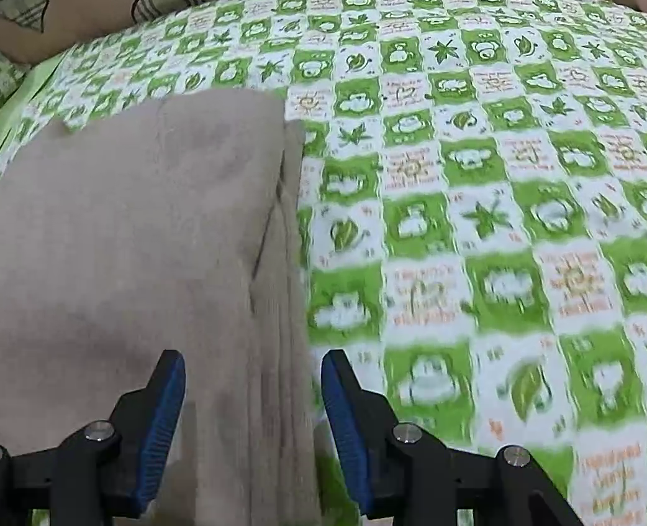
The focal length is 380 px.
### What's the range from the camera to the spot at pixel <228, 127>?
Approximately 22.0 cm.

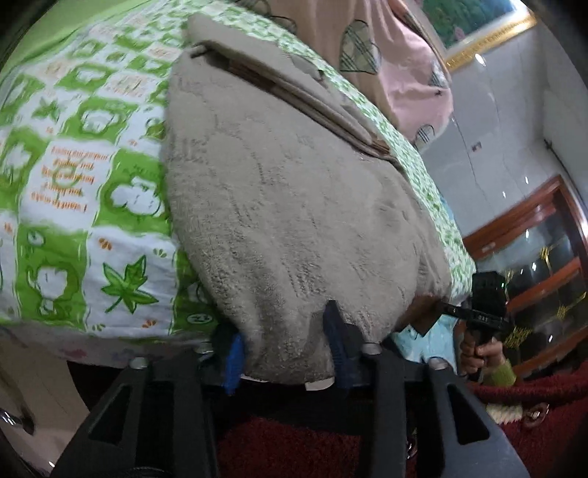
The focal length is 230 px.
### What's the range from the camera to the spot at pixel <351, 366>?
Approximately 7.3 cm.

